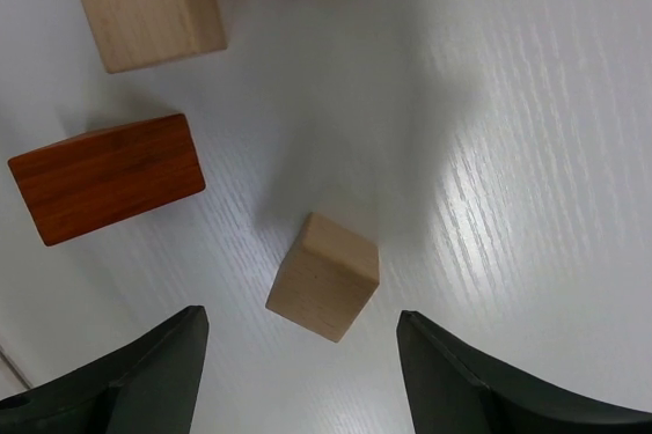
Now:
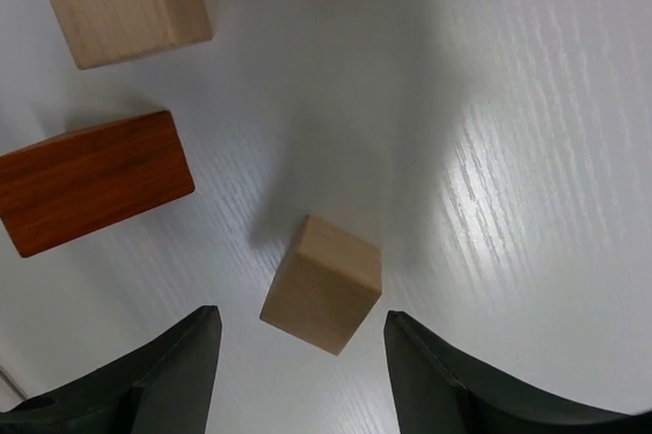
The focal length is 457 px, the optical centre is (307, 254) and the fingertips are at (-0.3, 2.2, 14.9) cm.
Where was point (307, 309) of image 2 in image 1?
[311, 297]
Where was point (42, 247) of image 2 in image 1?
[65, 236]
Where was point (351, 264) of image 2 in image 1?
[351, 257]
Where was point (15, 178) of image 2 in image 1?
[43, 172]
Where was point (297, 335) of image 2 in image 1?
[299, 322]
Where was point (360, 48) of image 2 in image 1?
[361, 60]
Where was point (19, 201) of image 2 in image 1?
[45, 194]
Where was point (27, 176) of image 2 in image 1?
[54, 170]
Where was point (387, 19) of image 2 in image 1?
[386, 34]
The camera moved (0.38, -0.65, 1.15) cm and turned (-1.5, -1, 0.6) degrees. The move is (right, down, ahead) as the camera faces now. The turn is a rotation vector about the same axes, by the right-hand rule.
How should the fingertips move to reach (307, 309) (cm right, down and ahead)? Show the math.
Match in image 1: (311, 297)
Lens distortion: small
With the camera's turn undone = (311, 297) rotated by (1.5, 1, -0.6) degrees = (319, 285)
Shift in y = 285 − 309 = -24 px
Pixels from centre = 285 − 254 = 31 px
Depth = (focal length × move down − pixels from centre × move ahead) ÷ shift = (457 × (-0.65) − 31 × 1.15) ÷ (-24) = (-297.05 − 35.65) ÷ (-24) = -332.7 ÷ (-24) = 13.9 cm
Right of the camera = (x − centre x) × depth ÷ focal length = (307 − 307) × 13.9 ÷ 457 = 0.0 cm
Down from the camera = (y − centre y) × depth ÷ focal length = (309 − 254) × 13.9 ÷ 457 = 1.7 cm
From the fingertips = (right, down, depth) − fingertips = (0.0, 1.7, 13.9) − (-0.3, 2.2, 14.9) = (0.3, -0.5, -1.0) cm
Is that point where the fingertips would close? maybe
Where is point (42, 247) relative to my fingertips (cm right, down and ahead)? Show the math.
Match in image 1: (65, 236)
Lens distortion: small
With the camera's turn undone = (65, 236) rotated by (1.5, 1, -0.6) degrees = (75, 227)
Shift in x = 75 − 42 = 33 px
Pixels from centre = 75 − 307 = -232 px
Depth = (focal length × move right − pixels from centre × move ahead) ÷ shift = (457 × 0.38 − (-232) × 1.15) ÷ 33 = (173.66 − (-266.8)) ÷ 33 = 440.46 ÷ 33 = 13.3 cm
Right of the camera = (x − centre x) × depth ÷ focal length = (42 − 307) × 13.3 ÷ 457 = -7.7 cm
Down from the camera = (y − centre y) × depth ÷ focal length = (247 − 254) × 13.3 ÷ 457 = -0.2 cm
From the fingertips = (right, down, depth) − fingertips = (-7.7, -0.2, 13.3) − (-0.3, 2.2, 14.9) = (-7.4, -2.4, -1.6) cm
Is that point where the fingertips would close? no
